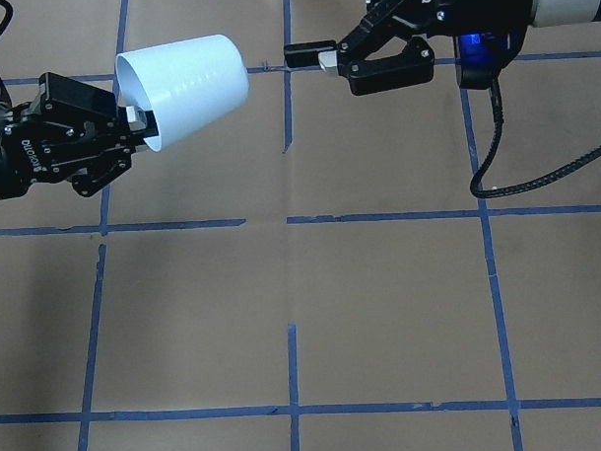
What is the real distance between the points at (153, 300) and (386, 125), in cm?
38.9
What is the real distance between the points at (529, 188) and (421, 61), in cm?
47.4
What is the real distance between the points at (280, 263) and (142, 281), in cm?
17.4
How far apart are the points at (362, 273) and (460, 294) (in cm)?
12.1
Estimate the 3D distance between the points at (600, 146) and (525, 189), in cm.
12.1
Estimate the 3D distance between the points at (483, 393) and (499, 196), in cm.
24.9
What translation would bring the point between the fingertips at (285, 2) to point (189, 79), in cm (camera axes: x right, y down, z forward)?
-7.0, 5.9, -1.0
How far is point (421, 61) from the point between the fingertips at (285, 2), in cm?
11.7
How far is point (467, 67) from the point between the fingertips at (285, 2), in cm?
15.2
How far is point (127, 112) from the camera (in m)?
0.536
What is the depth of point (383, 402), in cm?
78.3
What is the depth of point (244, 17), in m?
1.029
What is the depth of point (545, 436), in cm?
75.9
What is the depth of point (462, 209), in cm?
87.5
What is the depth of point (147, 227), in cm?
89.4
